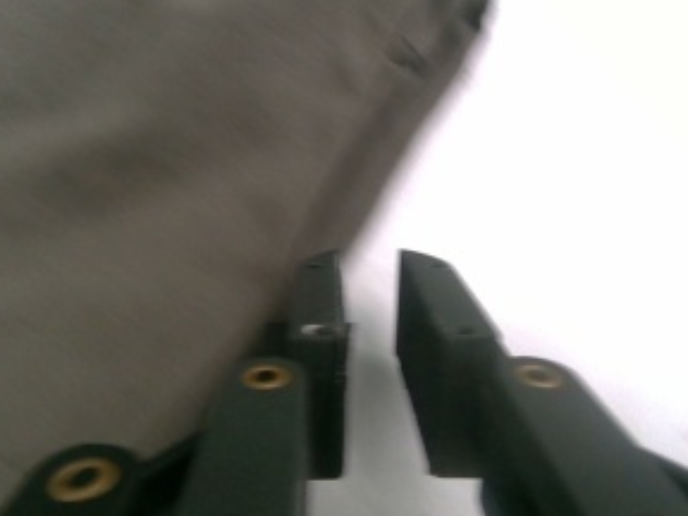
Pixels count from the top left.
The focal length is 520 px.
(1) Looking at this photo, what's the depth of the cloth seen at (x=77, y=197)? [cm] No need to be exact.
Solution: ~15 cm
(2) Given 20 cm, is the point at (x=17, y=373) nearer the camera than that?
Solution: Yes
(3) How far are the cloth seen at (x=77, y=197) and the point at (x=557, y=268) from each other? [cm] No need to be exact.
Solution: ~14 cm
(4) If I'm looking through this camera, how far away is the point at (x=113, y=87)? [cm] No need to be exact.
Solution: ~17 cm
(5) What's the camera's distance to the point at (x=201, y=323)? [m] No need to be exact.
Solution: ~0.12 m
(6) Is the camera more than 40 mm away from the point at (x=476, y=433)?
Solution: Yes
